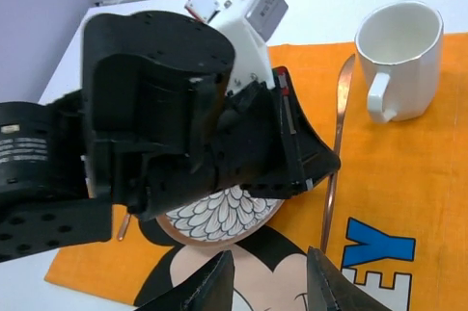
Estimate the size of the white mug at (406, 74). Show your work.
Physical span ≈ 12.0 cm
Endpoints: (393, 4), (414, 116)
Apparent span = √((414 − 393)² + (116 − 4)²) = 114 px
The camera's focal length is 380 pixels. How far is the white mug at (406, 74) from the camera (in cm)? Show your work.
Depth = focal length × physical span ÷ apparent span = 380 × 12.0 ÷ 114 = 40.0 cm
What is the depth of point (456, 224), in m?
0.39
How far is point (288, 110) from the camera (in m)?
0.29
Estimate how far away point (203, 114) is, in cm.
19.6
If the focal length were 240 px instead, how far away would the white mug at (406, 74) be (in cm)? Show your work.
Depth = focal length × physical span ÷ apparent span = 240 × 12.0 ÷ 114 = 25.3 cm
